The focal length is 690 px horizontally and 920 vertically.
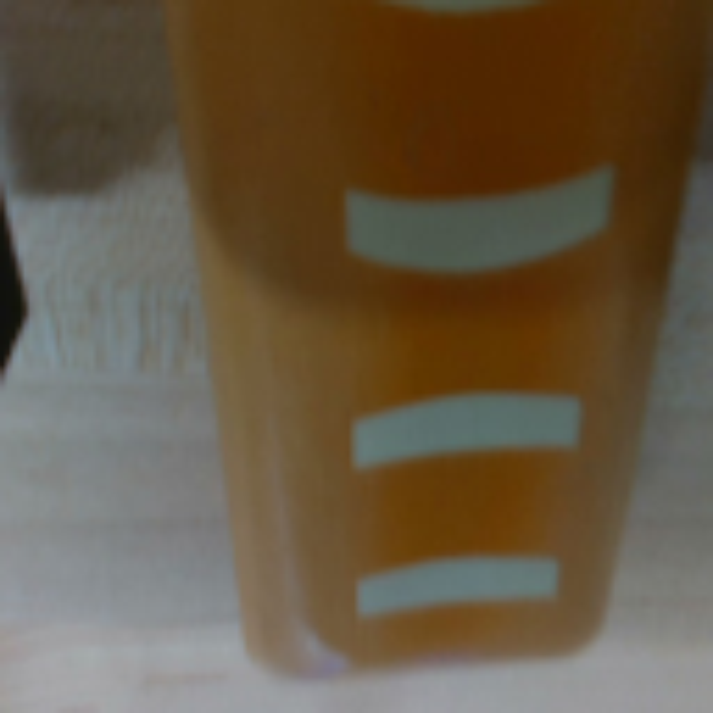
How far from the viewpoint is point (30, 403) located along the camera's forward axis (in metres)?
0.086

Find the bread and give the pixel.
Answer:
(420, 337)

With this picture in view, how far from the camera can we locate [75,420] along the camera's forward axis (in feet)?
0.288

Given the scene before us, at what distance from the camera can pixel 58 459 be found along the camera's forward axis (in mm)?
91

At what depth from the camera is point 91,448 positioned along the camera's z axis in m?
0.090

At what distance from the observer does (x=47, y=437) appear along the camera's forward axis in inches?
3.50
